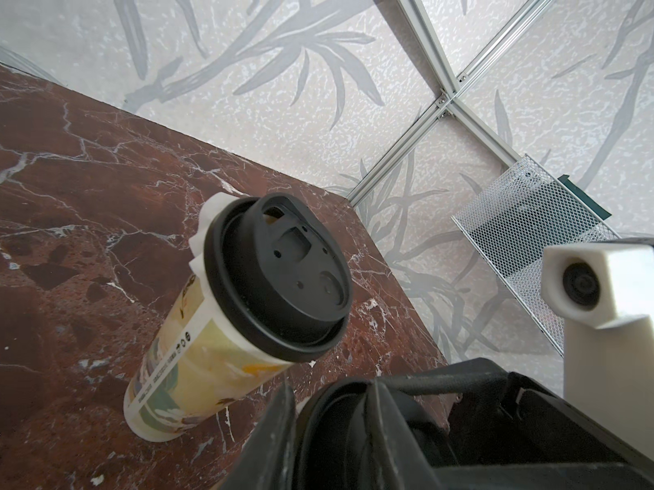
Is the black lid leftwards compared to the claw?
=> Yes
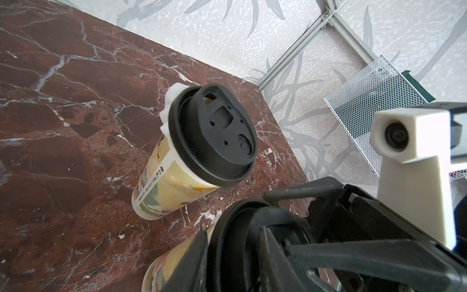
Is the black lid at pixel x=213, y=134 leftwards compared to the claw?
=> Yes
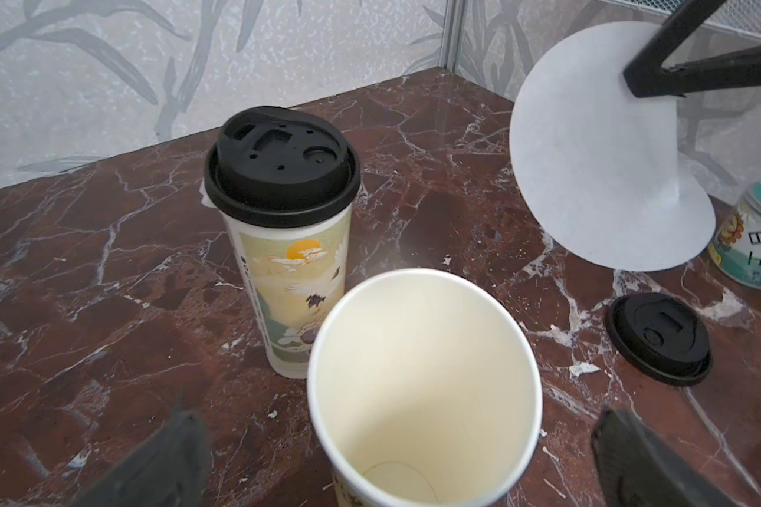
Is the disc at pixel x=616, y=198 leftwards compared to the claw?
=> No
